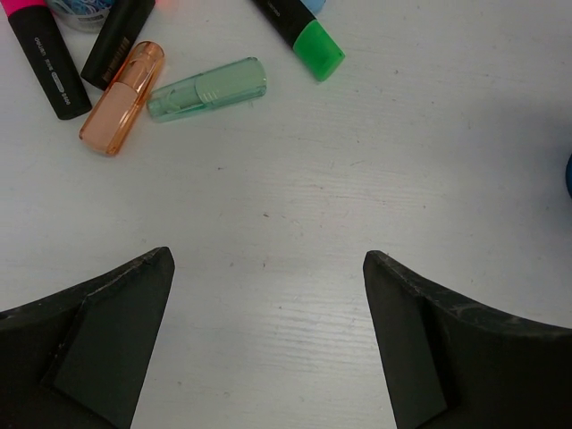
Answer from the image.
<question>Distance of the spot at pixel [416, 366] from the lens? Reply in plain English.</question>
<answer>Estimated at 9.2 cm.</answer>
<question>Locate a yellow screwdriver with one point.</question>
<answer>I can't tell, because I don't see any yellow screwdriver.</answer>
<question>Estimate how far from the lens the markers seen at [207, 88] is. Reply in plain English.</question>
<answer>I'd estimate 24.1 cm.</answer>
<question>The spot at pixel [403, 298] and the spot at pixel [276, 363]: which is further from the camera? Reply in plain English.</question>
<answer>The spot at pixel [276, 363], by depth.</answer>
